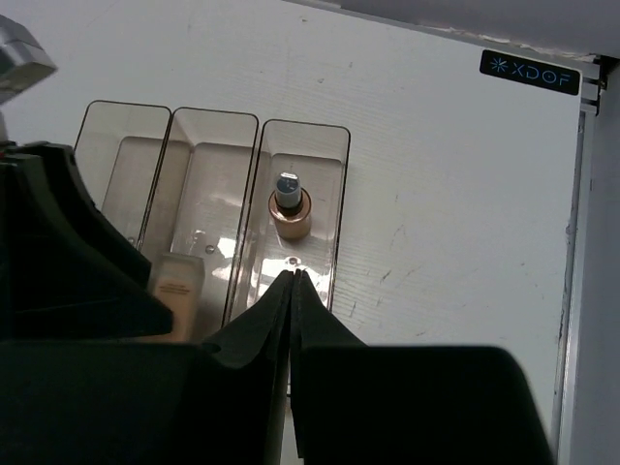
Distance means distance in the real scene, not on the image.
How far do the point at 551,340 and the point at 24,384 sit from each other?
0.40 meters

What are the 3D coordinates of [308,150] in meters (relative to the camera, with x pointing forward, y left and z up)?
(0.378, 0.002, 0.087)

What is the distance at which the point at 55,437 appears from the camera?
0.097 ft

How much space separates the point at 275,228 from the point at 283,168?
6.5 centimetres

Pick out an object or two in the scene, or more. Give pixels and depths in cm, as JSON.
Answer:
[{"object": "tan tube", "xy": [291, 208], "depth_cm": 30.1}]

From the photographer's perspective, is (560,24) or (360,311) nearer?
(360,311)

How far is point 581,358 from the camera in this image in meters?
0.34

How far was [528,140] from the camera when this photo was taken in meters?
0.40

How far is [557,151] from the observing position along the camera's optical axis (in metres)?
0.39

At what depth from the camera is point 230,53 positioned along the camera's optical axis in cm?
42.5

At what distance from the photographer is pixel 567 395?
0.33 metres

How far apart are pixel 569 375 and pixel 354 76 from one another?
36.2cm

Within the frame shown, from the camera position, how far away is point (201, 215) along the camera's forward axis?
0.37 m

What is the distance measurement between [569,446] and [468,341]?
0.12 metres

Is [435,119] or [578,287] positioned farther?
[435,119]

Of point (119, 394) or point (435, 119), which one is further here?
point (435, 119)

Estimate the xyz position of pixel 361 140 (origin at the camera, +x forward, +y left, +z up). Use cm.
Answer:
(39.5, -5.4, 10.1)

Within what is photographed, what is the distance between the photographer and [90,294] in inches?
7.80
